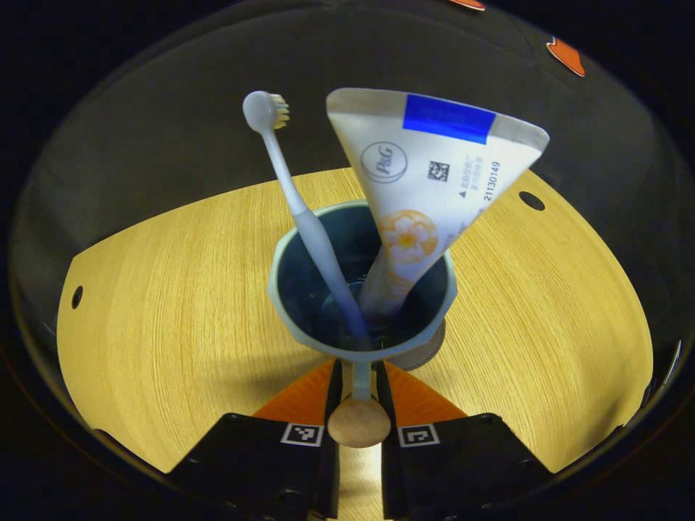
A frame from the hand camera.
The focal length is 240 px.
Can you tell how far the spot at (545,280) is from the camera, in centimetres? Approximately 19.3 centimetres.
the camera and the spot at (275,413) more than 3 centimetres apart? Yes.
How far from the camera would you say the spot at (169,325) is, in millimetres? The spot at (169,325) sits about 174 millimetres away.
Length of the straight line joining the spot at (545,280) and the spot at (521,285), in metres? I get 0.045 metres.
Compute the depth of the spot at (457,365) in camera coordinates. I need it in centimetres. 15.4 centimetres, roughly.
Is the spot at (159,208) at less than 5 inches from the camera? No.
